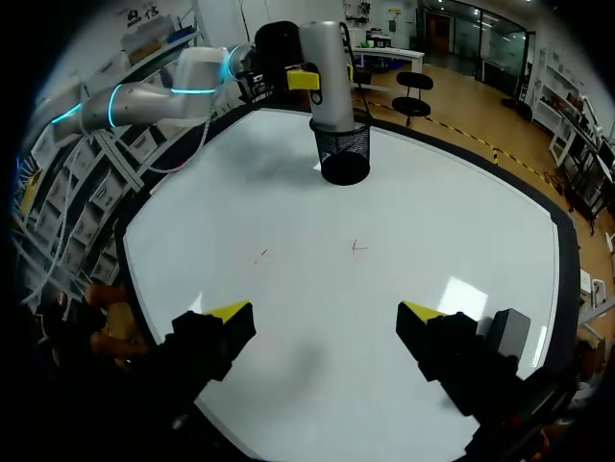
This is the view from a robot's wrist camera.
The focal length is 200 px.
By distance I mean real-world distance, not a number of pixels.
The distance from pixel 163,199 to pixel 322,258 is 43 cm.
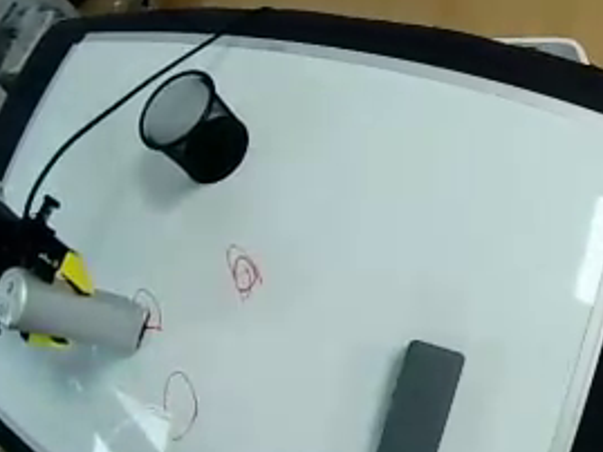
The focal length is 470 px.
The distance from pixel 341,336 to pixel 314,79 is 29 cm.
